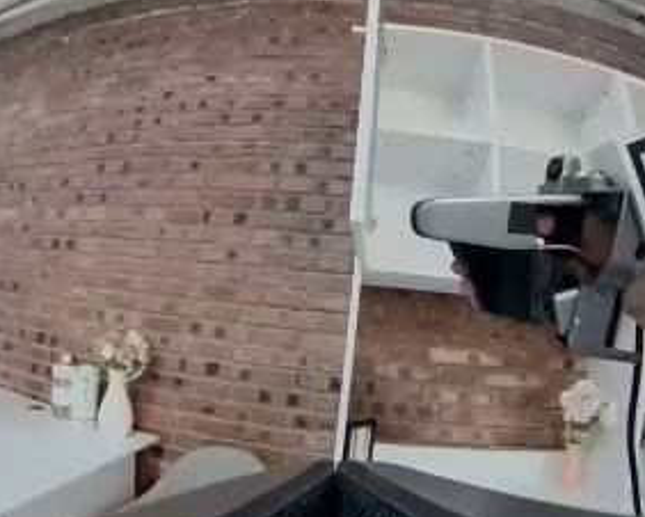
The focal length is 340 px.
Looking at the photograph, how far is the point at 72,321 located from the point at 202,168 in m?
0.699

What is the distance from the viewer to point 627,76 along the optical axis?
0.719 m

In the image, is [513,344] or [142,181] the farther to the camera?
[142,181]

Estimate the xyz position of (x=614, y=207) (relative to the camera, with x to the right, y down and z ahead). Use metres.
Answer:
(0.173, -0.035, 0.167)

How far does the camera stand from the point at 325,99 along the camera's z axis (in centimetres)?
110.7

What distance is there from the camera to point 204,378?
3.182 feet

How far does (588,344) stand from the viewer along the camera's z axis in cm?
18.7

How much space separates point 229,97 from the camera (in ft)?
3.771

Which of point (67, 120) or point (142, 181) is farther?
point (67, 120)

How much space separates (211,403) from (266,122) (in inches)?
35.76

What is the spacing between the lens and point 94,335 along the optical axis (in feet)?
3.387

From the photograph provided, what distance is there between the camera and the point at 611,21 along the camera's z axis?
1.110 m

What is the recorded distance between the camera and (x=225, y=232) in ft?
3.440

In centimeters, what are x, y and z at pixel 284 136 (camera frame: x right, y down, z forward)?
(-12.3, -39.7, 109.3)

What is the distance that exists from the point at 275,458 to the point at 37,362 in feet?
3.106

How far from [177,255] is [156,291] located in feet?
0.438

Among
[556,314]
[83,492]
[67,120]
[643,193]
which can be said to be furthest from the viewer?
[67,120]

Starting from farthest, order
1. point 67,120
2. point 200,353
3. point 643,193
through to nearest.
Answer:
point 67,120 → point 200,353 → point 643,193

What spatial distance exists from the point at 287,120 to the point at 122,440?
3.626 feet

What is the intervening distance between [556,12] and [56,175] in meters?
2.142

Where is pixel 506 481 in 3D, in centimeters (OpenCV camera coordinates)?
(50.0, 60.2, 75.0)

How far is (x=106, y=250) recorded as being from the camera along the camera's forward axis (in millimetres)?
1086

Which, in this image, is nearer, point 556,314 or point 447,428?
point 556,314
